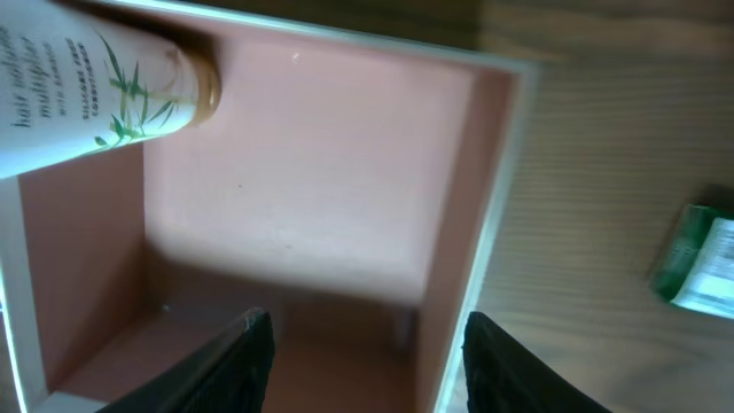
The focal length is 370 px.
### Along the approach direction, how far is the green packet past the fingertips?
A: 6 inches
B: 4 inches
B: 4 inches

### Estimate how far the green packet sits to the left or right of the gripper tips.
A: right by 7 inches
B: left by 7 inches
A: right by 7 inches

